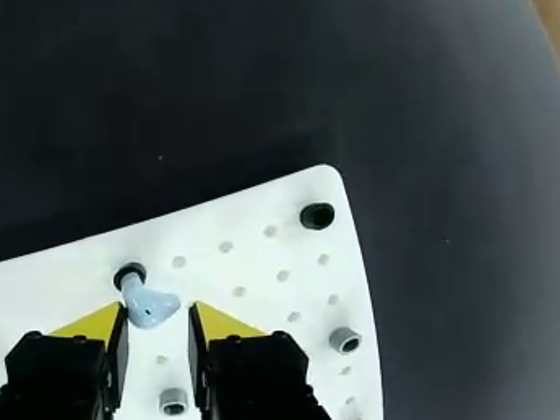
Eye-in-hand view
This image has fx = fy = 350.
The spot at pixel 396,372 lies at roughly seventeen centimetres from the camera.
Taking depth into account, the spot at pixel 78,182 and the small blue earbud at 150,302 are seven centimetres apart.
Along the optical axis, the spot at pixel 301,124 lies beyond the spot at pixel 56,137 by three centimetres.
